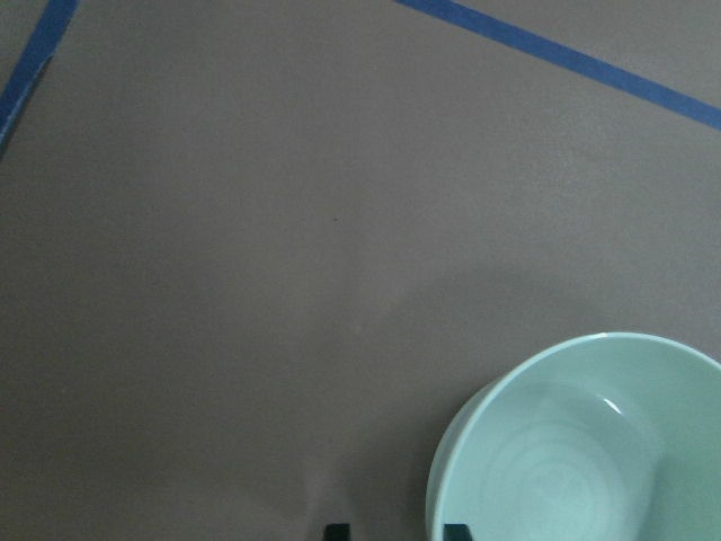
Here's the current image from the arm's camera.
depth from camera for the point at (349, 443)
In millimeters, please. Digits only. 183
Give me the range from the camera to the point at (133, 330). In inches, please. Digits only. 7.0
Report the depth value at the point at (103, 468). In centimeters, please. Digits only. 16.9
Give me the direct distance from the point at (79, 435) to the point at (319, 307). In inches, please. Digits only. 3.5
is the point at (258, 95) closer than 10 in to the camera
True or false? True.
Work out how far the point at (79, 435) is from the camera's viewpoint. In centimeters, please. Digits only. 16.9
